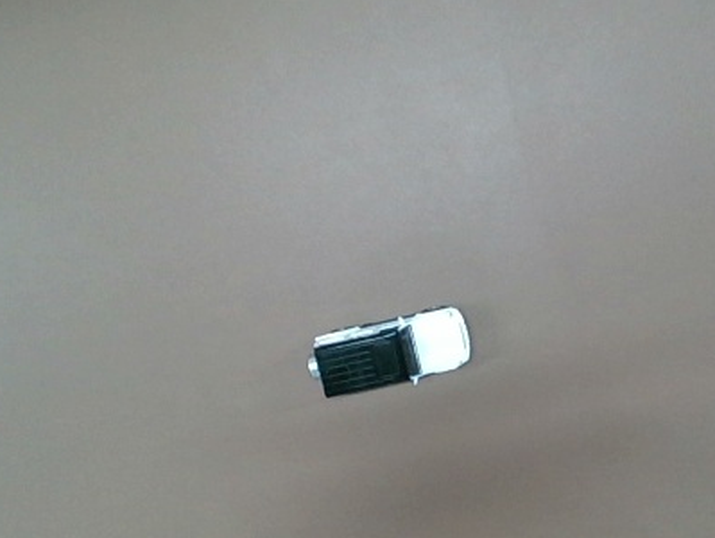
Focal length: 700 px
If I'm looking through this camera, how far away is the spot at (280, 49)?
I'd say 59.4 centimetres.
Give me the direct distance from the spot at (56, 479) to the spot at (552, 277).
About 47.9 centimetres.
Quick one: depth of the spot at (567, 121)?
The camera is 56.1 centimetres from the spot at (567, 121).
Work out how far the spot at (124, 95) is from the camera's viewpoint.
Somewhere near 61.7 centimetres.
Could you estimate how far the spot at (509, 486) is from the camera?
Approximately 58.6 centimetres.
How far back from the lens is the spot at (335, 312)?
The camera is 60.1 centimetres from the spot at (335, 312).
